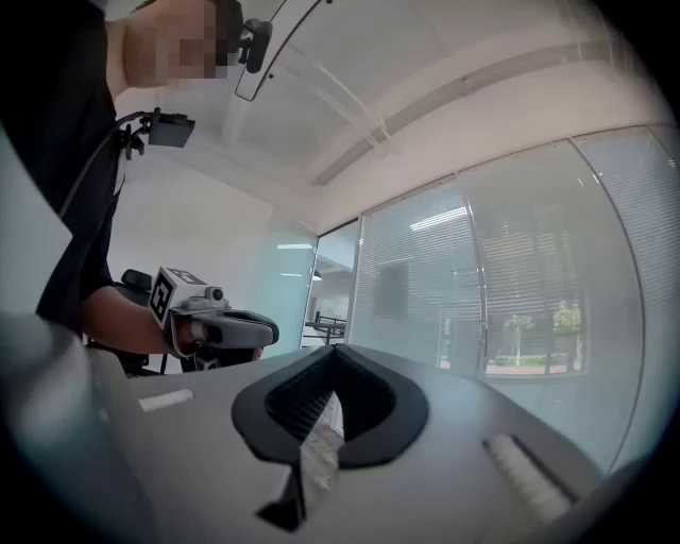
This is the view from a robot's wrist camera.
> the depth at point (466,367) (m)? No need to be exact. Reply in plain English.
The z-distance from the camera to point (466,367) is 0.65 m.
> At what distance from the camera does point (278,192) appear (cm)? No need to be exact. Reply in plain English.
Along the camera's viewing axis, point (278,192) is 212 cm out.
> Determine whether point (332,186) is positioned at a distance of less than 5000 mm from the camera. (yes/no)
yes
